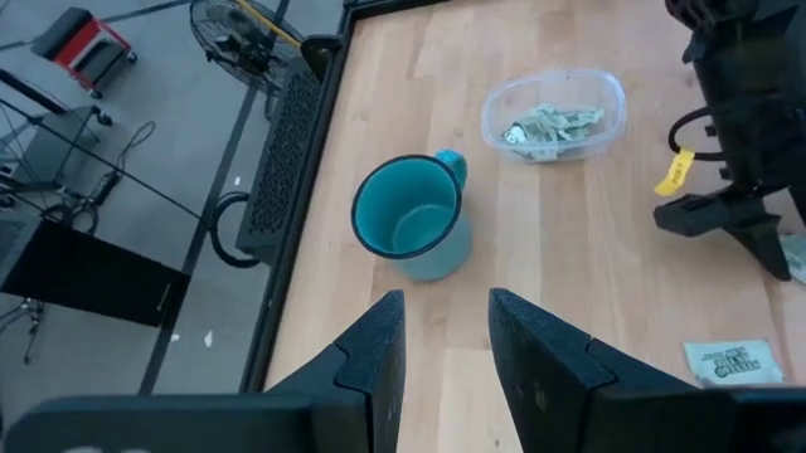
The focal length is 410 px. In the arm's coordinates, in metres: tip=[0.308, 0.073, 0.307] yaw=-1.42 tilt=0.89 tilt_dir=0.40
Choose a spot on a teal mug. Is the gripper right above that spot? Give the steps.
Teal mug: at (409, 219)
Spot straight below the gripper: (519, 407)
Error right in the picture ≈ -0.098 m
Error up in the picture ≈ 0.207 m
Picture right, in the arm's axes = (cos(yaw), sin(yaw)) = (cos(-1.42), sin(-1.42)) = (0.150, -0.989)
Picture up, in the arm's axes = (-sin(yaw), cos(yaw)) = (0.989, 0.150)
Move = error right × picture right + error up × picture up = -0.098 × (0.150, -0.989) + 0.207 × (0.989, 0.150) = (0.190, 0.128) m
New position = tip + move = (0.308, 0.073) + (0.190, 0.128) = (0.498, 0.201) m
Length of the move = √(0.190² + 0.128²) = 0.229 m
Lined up (within 0.02 m)? 0.229 ≥ 0.02, so no
